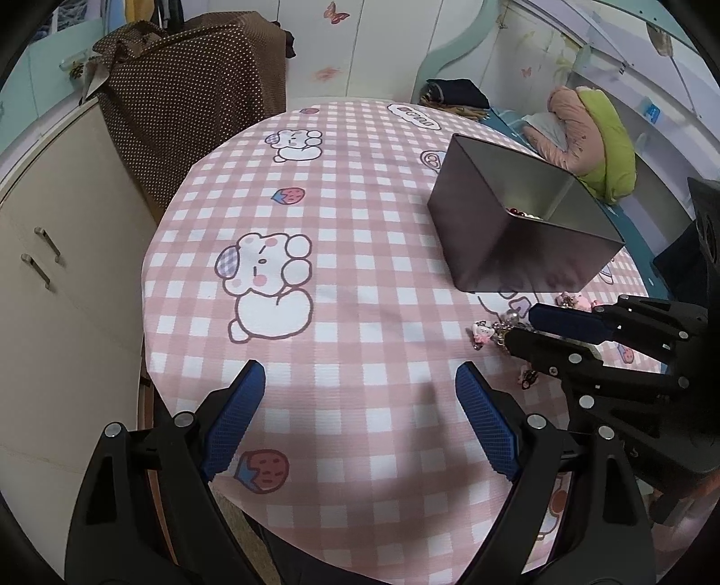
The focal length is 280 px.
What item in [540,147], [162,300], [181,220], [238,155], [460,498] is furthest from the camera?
[540,147]

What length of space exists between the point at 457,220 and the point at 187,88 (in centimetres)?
73.9

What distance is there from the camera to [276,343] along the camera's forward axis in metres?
0.14

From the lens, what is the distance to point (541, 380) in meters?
0.14

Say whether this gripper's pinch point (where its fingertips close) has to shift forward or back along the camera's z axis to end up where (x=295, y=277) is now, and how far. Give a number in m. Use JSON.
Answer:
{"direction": "forward", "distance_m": 0.033}

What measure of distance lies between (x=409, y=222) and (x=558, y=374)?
0.15m

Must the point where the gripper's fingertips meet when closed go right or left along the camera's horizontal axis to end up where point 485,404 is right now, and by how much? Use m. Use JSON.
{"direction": "right", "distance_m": 0.044}

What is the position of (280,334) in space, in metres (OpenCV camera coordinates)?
(-0.043, 0.024, 0.142)

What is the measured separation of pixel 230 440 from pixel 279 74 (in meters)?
1.07

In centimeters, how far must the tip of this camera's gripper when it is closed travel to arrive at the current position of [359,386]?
1.4

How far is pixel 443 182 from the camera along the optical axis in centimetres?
18.7

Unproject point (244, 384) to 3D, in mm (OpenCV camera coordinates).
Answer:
(-44, 36, 94)

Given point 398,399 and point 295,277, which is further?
point 295,277

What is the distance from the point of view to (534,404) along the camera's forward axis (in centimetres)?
13.4

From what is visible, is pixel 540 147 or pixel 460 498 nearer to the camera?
pixel 460 498

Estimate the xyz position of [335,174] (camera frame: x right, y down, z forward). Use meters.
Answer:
(-0.022, -0.102, 0.230)

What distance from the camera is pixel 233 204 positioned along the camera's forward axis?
194 millimetres

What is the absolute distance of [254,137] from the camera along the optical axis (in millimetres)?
262

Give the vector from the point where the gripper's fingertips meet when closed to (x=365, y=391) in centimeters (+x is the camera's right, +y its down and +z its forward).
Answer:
(0.3, 1.6, 0.1)

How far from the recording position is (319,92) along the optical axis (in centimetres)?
117.3

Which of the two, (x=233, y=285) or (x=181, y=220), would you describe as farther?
(x=181, y=220)

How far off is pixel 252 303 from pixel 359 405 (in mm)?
81

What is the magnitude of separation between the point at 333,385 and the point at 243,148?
0.25 meters

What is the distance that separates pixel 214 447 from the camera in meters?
0.06

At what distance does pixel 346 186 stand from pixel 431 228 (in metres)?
0.08

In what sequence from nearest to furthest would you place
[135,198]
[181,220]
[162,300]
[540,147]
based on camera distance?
[162,300] → [181,220] → [135,198] → [540,147]

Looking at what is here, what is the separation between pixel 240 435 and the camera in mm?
84
